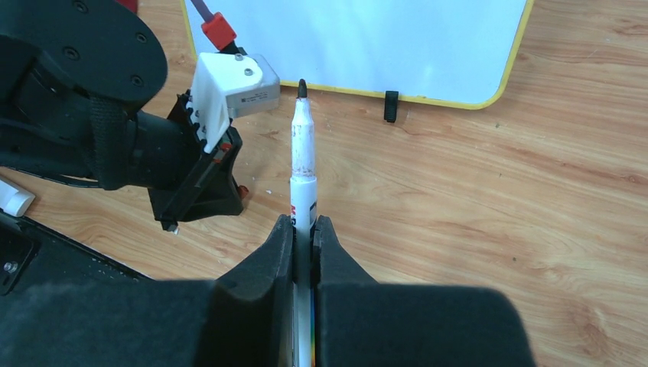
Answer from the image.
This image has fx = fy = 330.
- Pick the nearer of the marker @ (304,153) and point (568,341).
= marker @ (304,153)
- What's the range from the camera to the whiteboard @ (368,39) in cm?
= 31.9
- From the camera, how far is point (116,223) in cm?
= 39.7
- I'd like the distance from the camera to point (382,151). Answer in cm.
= 35.6
